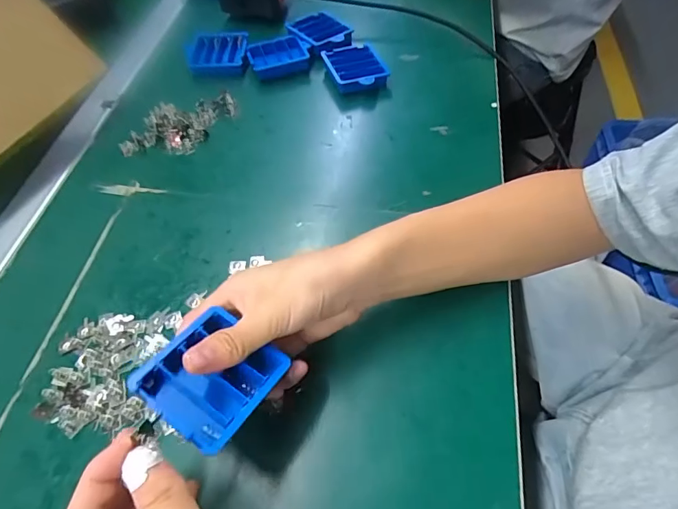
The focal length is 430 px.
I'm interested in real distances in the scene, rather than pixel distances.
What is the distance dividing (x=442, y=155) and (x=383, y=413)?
0.888 feet

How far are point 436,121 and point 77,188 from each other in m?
0.386

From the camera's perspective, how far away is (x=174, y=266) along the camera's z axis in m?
0.388

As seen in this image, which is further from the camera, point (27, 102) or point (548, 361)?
point (27, 102)

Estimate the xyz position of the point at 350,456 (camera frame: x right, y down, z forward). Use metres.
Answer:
(0.008, 0.141, 0.298)

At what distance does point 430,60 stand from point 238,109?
0.809 ft

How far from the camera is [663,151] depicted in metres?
0.289

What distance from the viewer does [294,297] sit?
263mm

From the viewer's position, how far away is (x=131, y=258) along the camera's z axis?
397 mm

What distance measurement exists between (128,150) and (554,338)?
524mm

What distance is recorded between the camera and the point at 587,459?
0.377 metres

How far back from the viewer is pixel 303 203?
41.6 centimetres

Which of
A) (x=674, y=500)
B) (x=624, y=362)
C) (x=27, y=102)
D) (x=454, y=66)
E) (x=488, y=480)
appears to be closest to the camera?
(x=488, y=480)

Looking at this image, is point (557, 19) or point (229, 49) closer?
point (229, 49)

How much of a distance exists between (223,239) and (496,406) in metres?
0.270

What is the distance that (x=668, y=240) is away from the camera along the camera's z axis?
0.947ft

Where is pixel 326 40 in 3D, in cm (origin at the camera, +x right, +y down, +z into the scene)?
(-1.6, -27.2, 54.2)

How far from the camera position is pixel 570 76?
2.836 ft

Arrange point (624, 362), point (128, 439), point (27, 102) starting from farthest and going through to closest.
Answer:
point (27, 102), point (624, 362), point (128, 439)

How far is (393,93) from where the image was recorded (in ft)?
1.661

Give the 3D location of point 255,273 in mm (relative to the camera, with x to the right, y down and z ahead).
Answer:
(-57, 13, 291)

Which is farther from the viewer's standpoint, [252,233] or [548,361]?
[548,361]

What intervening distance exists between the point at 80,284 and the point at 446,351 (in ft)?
1.049
